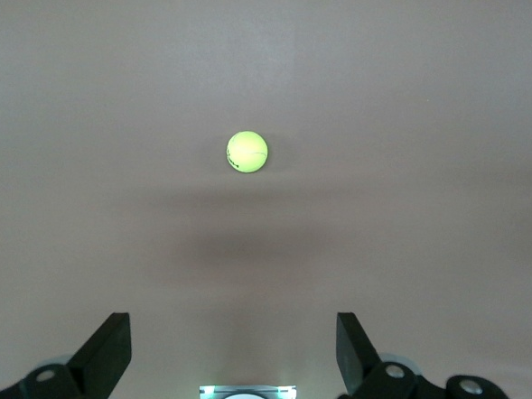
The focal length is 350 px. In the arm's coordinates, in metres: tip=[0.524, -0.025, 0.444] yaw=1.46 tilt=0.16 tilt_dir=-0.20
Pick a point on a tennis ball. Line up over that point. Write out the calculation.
Tennis ball: at (247, 146)
Spot straight below the gripper: (253, 164)
Offset right in the image ≈ -0.009 m
Offset up in the image ≈ 0.028 m
Image right, in the arm's axes = (cos(yaw), sin(yaw)) = (cos(1.46), sin(1.46)) = (0.111, 0.994)
Image up, in the arm's axes = (-sin(yaw), cos(yaw)) = (-0.994, 0.111)
Move = offset right × image right + offset up × image up = -0.009 × (0.111, 0.994) + 0.028 × (-0.994, 0.111) = (-0.029, -0.006) m
Target = tip + move = (0.524, -0.025) + (-0.029, -0.006) = (0.495, -0.031) m
Length of the move = √((-0.029)² + (-0.006)²) = 0.030 m
Already lined up (within 0.02 m)? 0.030 ≥ 0.02, so no
